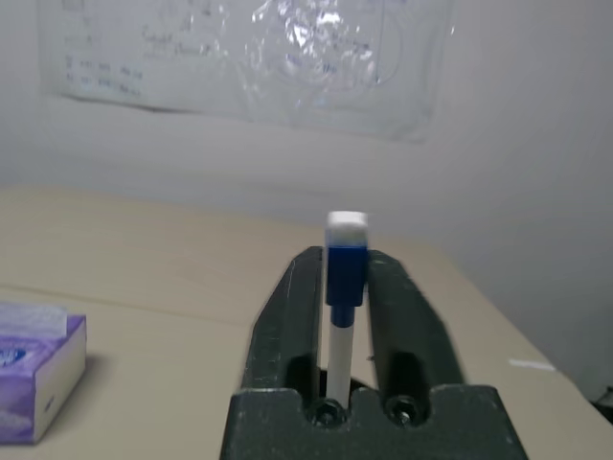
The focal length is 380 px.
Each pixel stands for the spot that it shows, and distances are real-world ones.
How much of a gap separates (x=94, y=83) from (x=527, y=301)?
1728 millimetres

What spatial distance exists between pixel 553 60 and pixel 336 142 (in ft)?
2.406

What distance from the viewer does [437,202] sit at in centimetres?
130.9

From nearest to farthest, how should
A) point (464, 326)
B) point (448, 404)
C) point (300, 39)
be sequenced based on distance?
point (448, 404) → point (464, 326) → point (300, 39)

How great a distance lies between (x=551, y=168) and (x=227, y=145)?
1108 millimetres

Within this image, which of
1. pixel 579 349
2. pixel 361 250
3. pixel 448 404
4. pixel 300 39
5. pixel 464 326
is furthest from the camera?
pixel 579 349

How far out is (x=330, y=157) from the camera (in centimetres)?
127.3

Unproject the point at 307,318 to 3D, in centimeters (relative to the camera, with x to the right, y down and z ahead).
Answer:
(0.2, 2.1, 8.9)

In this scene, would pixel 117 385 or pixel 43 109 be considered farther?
pixel 43 109

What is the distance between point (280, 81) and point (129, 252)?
2.595 ft

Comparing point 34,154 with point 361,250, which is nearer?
point 361,250

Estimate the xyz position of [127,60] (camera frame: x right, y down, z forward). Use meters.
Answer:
(-0.567, -0.544, 1.231)

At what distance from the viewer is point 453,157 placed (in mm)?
1272

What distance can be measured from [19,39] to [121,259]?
108.6cm

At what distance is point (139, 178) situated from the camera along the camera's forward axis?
4.313 ft

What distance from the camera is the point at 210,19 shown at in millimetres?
1192

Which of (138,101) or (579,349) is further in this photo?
(579,349)

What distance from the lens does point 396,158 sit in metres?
1.272

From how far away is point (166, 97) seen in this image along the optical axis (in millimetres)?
1250

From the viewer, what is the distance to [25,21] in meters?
1.218

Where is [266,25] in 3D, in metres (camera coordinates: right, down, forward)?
(-0.109, -0.636, 1.189)

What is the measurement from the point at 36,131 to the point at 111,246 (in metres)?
0.915

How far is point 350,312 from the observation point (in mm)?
128
